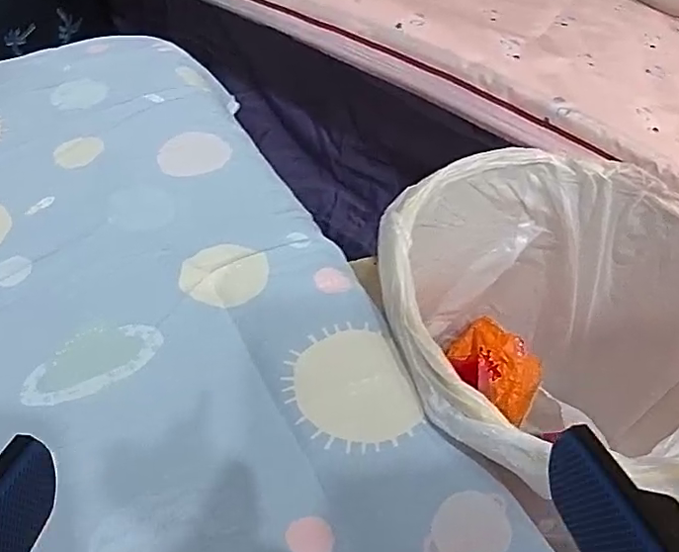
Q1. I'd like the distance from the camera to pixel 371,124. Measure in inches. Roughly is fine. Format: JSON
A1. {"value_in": 28}

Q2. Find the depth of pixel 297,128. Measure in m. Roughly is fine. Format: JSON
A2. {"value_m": 0.78}

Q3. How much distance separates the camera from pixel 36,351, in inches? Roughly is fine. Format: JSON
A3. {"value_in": 11}

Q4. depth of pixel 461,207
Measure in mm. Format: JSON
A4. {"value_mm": 398}

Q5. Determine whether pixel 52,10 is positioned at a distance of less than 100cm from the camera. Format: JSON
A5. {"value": true}

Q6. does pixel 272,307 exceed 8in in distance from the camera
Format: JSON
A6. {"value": true}

